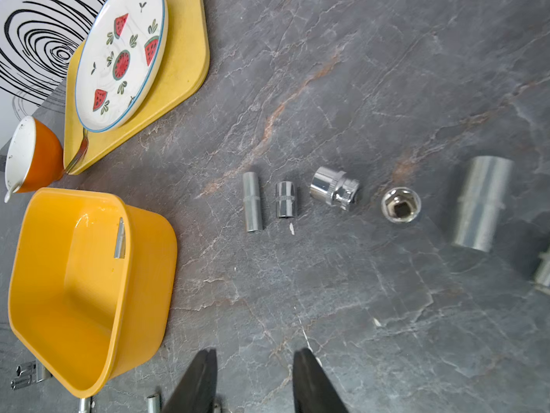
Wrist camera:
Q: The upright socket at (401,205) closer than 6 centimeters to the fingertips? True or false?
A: False
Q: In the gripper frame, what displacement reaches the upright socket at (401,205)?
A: 8.2 centimeters right, 2.6 centimeters up, 7.2 centimeters forward
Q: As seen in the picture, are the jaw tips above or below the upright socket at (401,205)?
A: Below
